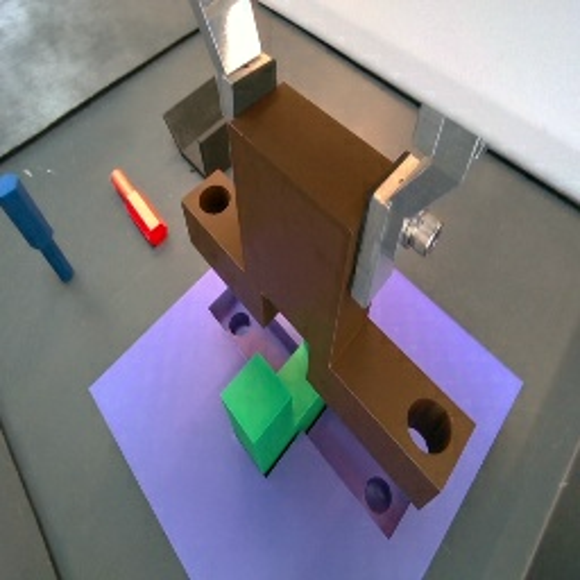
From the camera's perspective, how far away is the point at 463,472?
0.232 metres

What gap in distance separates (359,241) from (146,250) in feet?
1.050

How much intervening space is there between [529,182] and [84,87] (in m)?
0.597

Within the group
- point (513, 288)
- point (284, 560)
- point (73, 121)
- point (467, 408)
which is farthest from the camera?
point (73, 121)

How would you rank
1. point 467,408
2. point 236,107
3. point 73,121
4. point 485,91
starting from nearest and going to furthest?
point 485,91 < point 236,107 < point 467,408 < point 73,121

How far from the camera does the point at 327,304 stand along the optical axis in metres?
0.155

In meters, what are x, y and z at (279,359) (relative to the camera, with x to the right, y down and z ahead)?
(-0.003, 0.042, 0.296)

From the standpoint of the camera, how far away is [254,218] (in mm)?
170

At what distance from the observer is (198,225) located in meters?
0.234

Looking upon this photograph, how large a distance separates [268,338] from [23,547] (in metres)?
0.213

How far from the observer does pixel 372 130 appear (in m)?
0.462

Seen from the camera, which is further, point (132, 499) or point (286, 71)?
point (286, 71)

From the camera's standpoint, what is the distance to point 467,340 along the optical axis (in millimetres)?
271

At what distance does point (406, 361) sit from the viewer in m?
0.188

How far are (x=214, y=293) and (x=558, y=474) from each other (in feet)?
0.973

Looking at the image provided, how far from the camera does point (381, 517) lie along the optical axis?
0.242 m

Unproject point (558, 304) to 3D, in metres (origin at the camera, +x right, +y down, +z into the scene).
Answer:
(0.267, 0.009, 0.341)

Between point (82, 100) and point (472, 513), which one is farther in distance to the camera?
point (82, 100)

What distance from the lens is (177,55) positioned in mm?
563

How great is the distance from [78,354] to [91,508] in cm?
11.4

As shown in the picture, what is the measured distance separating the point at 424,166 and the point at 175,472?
0.214 meters

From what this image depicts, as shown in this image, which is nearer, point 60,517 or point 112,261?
point 60,517

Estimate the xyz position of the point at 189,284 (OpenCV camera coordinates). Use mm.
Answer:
(-99, -6, 372)
